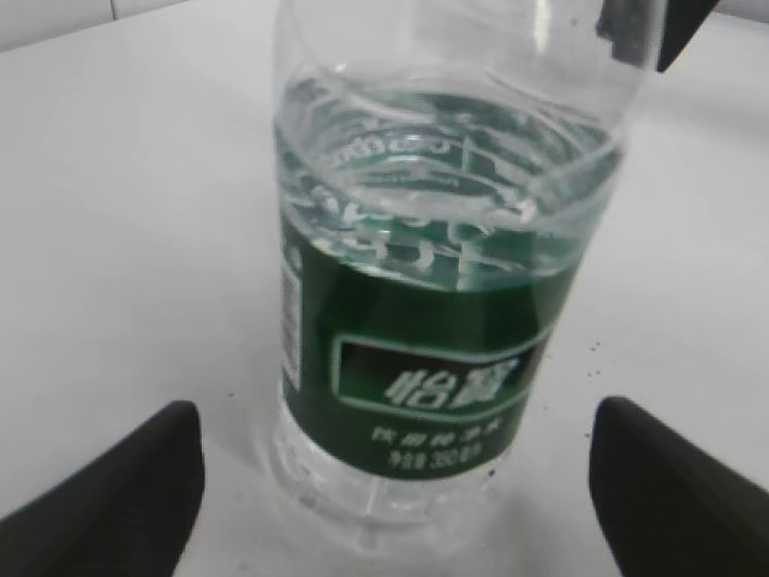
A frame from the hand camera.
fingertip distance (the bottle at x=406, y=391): 0.02 m.
